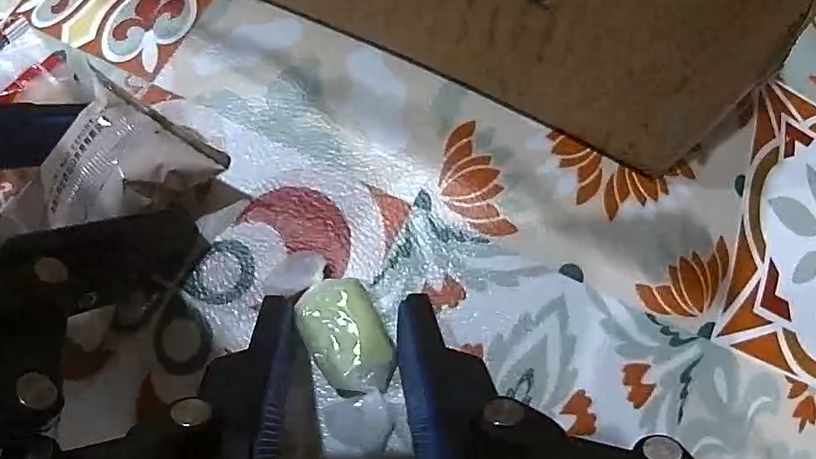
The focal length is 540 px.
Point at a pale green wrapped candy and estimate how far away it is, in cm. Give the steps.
Pixel: (344, 334)
Edges: (318, 282), (375, 392)
Size in pixels = sqrt((375 - 318)**2 + (392 - 282)**2) = 124 px
True size ~ 2.9 cm
Depth = focal length * true size / size in pixels = 540 * 2.9 / 124 = 12.6 cm
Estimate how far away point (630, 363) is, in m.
0.115
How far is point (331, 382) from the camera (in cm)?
12.0
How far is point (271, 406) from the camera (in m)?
0.085
